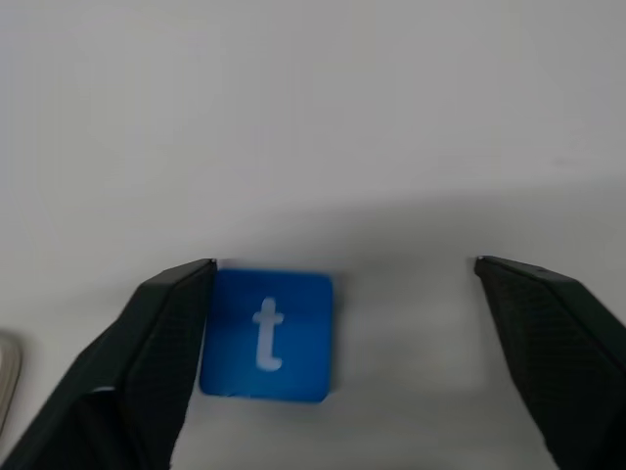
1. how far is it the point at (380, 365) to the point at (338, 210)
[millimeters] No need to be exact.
47 millimeters
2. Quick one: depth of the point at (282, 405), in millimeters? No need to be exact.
105 millimeters
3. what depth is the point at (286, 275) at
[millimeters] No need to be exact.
106 millimeters
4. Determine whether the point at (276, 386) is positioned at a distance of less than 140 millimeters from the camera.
yep
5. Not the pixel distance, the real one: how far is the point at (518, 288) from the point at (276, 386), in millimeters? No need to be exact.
61 millimeters
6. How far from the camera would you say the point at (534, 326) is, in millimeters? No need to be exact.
76 millimeters
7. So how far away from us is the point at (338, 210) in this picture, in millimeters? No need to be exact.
120 millimeters
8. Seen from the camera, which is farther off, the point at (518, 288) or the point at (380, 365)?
the point at (380, 365)
